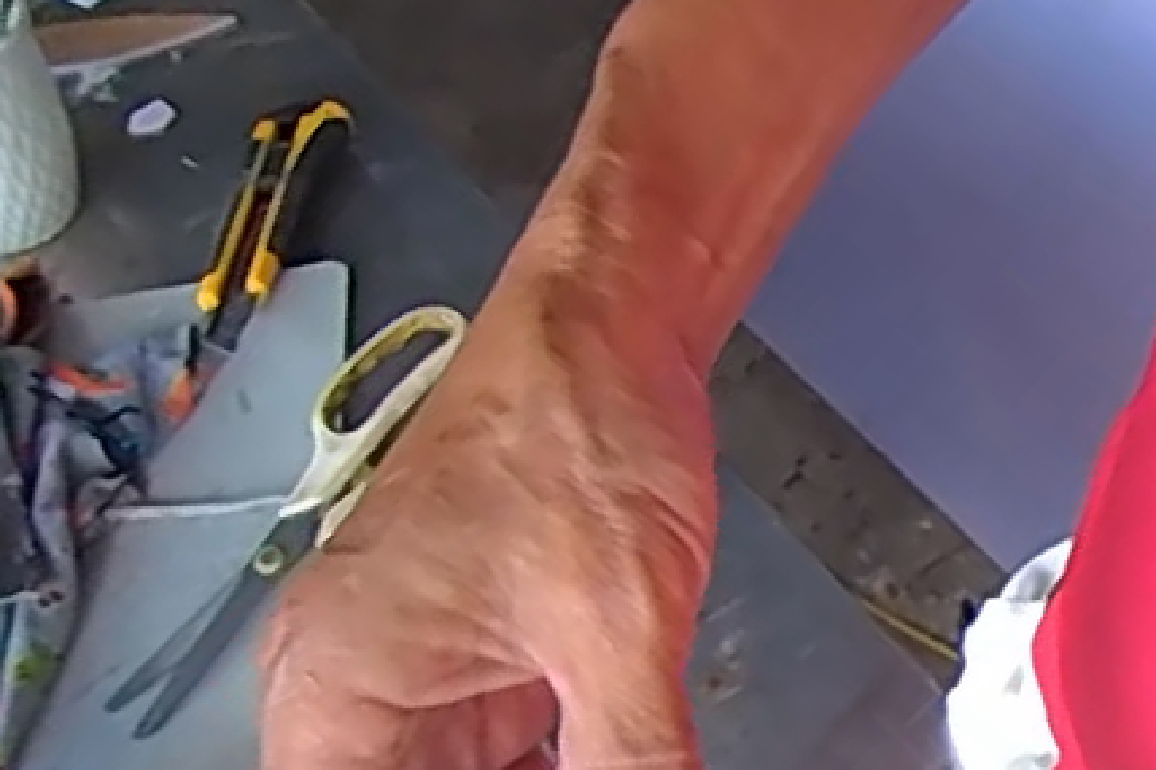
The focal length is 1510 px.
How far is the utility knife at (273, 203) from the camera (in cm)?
67.0
